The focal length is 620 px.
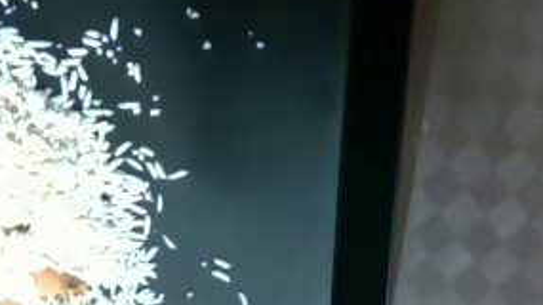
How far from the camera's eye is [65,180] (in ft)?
0.67

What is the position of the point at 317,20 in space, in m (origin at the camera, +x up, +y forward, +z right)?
(0.043, 0.208, 0.015)

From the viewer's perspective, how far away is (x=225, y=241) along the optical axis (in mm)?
211

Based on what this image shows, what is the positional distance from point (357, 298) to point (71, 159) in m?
0.10

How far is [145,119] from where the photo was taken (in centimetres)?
20.6

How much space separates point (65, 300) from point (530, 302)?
0.544 ft

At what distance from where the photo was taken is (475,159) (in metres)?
0.22

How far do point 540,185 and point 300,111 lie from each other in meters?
0.09

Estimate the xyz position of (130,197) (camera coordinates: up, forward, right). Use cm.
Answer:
(-1.5, 20.7, -4.6)

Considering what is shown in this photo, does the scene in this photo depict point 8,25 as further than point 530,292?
No

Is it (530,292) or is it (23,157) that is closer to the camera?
(23,157)

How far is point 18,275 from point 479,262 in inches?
6.22

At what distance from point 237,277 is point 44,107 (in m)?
0.08

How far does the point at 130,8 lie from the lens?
0.667ft

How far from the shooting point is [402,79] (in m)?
0.18

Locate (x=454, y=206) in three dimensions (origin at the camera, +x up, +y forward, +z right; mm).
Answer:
(-19, 217, 66)

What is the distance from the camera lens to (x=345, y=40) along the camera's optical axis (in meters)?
0.21

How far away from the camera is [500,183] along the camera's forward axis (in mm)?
217

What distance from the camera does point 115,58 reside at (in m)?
0.20

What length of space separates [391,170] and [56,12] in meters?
0.11
